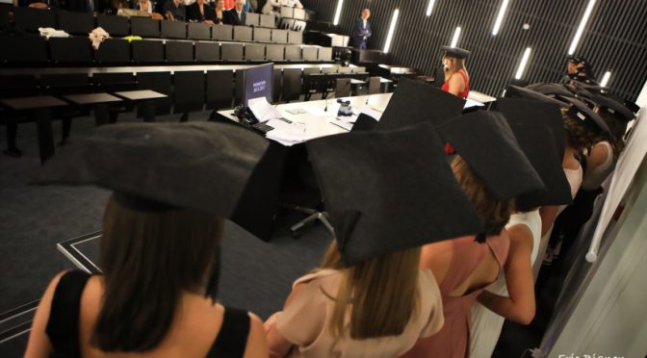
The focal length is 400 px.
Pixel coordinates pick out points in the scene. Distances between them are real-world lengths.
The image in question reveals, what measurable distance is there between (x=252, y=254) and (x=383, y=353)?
2417mm

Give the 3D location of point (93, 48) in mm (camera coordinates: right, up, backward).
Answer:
(-3203, 1820, -5633)

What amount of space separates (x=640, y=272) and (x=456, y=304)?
2.61 ft

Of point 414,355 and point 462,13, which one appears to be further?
point 462,13

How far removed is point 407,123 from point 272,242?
1845 mm

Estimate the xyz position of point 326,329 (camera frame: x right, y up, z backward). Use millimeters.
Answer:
(9, -383, -1027)

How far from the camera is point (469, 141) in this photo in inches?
52.9

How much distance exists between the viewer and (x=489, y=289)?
179 cm

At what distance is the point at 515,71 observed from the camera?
10445 millimetres

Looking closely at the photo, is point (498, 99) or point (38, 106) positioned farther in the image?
point (38, 106)

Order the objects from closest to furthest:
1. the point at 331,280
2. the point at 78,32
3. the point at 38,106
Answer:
the point at 331,280 → the point at 38,106 → the point at 78,32

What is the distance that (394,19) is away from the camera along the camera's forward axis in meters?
12.1

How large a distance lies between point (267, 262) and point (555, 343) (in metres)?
2.09

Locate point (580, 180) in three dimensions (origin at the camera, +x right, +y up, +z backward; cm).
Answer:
(154, -1, -242)

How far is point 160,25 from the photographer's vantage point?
723cm

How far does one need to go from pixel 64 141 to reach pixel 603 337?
5202 millimetres

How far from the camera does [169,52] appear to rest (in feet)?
21.2

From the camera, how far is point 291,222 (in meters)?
4.02

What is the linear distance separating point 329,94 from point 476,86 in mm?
5203

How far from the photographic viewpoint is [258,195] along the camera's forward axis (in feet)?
12.0

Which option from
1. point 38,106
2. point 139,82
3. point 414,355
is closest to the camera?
point 414,355

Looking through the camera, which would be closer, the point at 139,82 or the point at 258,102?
the point at 258,102

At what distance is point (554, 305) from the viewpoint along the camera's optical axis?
3543mm
